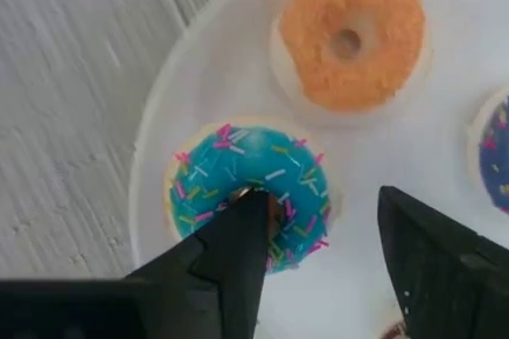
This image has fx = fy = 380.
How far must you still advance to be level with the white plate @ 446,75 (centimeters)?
approximately 3.1 centimeters

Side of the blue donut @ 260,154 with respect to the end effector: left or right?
left

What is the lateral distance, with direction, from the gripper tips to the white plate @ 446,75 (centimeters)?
right by 4.1 centimeters

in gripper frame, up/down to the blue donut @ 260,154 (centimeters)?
up by 2.0 centimeters

